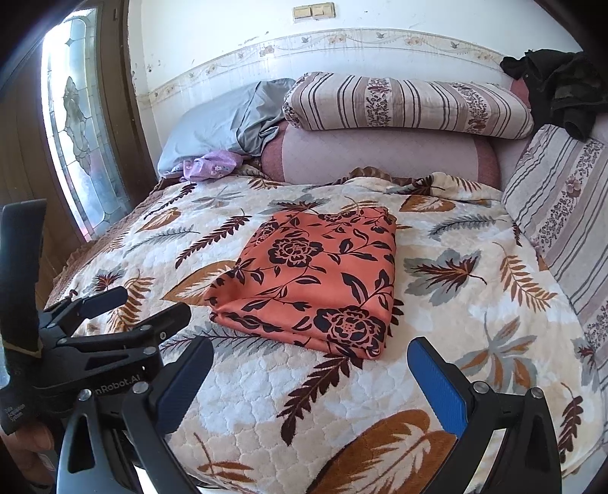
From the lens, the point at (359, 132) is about 601 mm away.
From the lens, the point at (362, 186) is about 614 mm away.
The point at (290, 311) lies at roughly 265 mm from the camera.
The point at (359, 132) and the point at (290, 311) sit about 588 mm from each other.
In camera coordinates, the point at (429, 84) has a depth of 461 mm.
